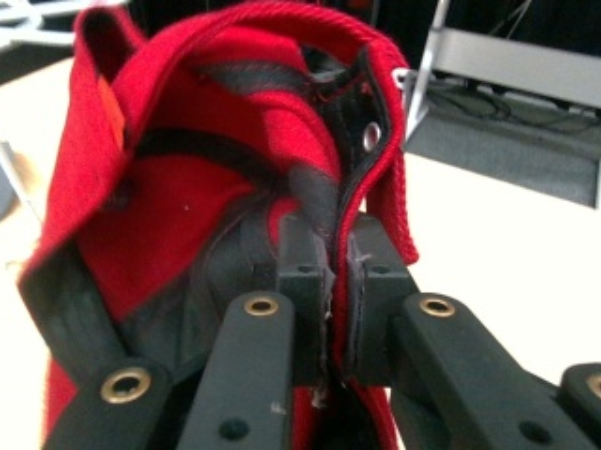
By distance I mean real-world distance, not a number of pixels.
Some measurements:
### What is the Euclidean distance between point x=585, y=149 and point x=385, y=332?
202.9 cm

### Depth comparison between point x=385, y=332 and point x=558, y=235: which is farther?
Point x=558, y=235

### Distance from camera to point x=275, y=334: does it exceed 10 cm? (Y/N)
N

